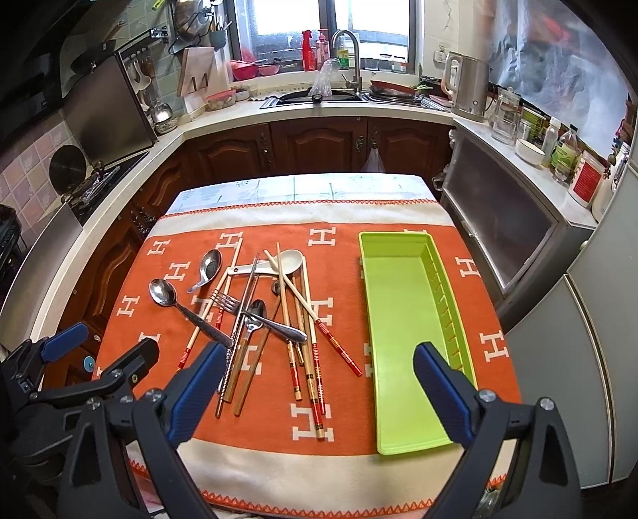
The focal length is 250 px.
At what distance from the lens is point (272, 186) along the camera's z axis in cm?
55.7

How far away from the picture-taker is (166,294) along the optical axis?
34.5 cm

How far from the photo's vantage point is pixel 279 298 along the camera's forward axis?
1.134 ft

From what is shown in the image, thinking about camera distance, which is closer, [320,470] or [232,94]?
[320,470]

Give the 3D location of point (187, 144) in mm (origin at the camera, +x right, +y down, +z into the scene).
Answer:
(-530, -522, 768)

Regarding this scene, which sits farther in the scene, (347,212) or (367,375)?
(347,212)

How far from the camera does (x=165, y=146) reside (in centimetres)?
63.0

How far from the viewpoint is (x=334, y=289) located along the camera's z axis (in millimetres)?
357

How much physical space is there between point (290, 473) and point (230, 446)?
76 millimetres

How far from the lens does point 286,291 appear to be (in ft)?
1.170

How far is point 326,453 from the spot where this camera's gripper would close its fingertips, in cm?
18.2

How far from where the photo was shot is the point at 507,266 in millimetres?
582

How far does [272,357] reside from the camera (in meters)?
0.294

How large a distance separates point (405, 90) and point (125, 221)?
3.791 ft

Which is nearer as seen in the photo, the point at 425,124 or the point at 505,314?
the point at 505,314

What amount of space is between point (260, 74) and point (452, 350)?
1.503 meters

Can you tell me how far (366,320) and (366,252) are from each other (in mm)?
116

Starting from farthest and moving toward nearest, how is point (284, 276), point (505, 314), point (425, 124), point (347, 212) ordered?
point (425, 124)
point (505, 314)
point (347, 212)
point (284, 276)

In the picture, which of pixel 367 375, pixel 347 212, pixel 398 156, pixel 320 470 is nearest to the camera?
pixel 320 470

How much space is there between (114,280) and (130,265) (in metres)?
0.078

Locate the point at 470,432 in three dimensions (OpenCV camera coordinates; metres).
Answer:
(0.049, 0.052, 0.056)

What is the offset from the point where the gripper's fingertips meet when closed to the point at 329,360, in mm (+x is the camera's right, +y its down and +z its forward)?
(11, 69, 161)

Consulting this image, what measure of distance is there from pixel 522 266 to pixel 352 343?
0.580 meters

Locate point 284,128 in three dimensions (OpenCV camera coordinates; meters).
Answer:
(-0.131, -0.542, 0.783)

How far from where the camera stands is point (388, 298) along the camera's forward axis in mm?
340

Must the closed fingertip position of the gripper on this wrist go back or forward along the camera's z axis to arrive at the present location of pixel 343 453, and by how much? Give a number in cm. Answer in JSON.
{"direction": "forward", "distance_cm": 8.6}

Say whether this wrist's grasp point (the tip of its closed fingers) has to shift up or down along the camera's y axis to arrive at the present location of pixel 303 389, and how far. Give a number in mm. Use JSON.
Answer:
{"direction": "down", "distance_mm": 99}
